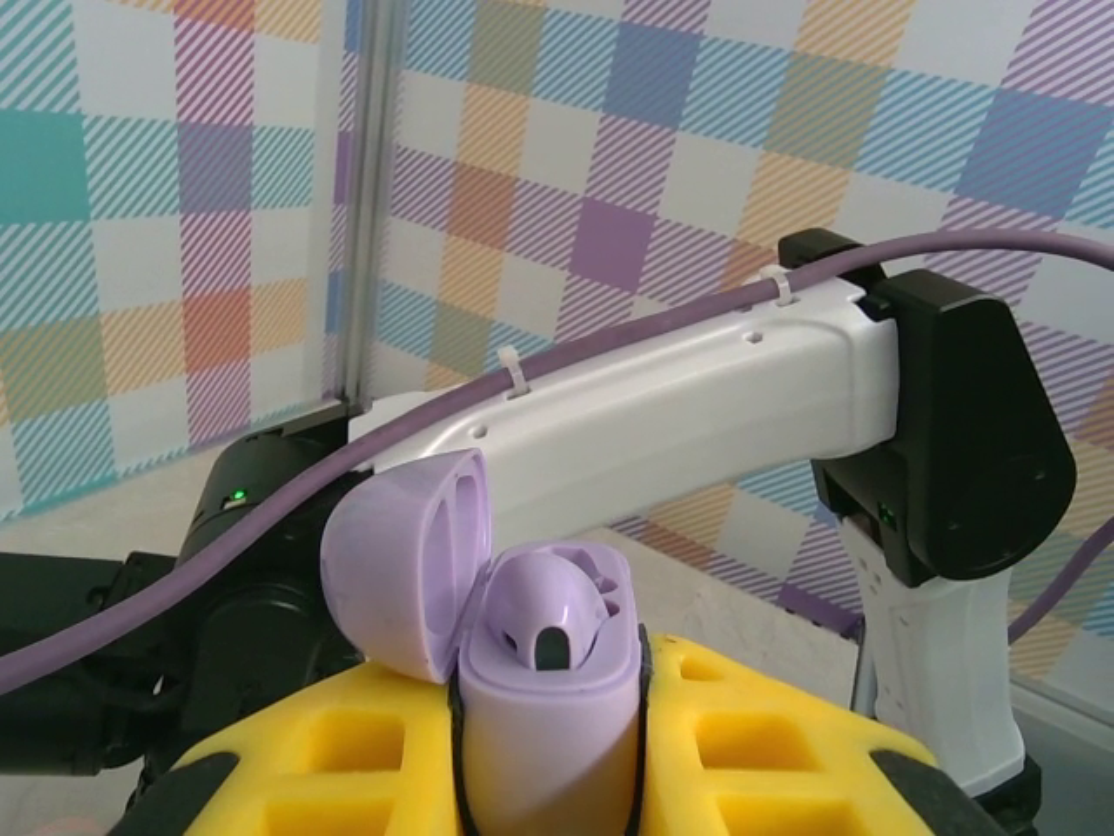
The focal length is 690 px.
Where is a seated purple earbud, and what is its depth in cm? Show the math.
Location: (543, 608)
Edge pixels: (489, 584), (596, 638)
Apparent size = sqrt((596 - 489)**2 + (638 - 584)**2) = 120 px
Actual size ~ 1.3 cm
Distance from the camera = focal length * actual size / apparent size = 690 * 1.3 / 120 = 7.5 cm
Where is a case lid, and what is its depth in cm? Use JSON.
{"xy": [408, 535], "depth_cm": 6.8}
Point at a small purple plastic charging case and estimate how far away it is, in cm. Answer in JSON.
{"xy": [420, 596], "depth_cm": 6.6}
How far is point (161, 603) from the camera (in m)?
0.183
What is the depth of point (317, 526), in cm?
19.6
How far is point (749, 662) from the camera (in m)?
0.634
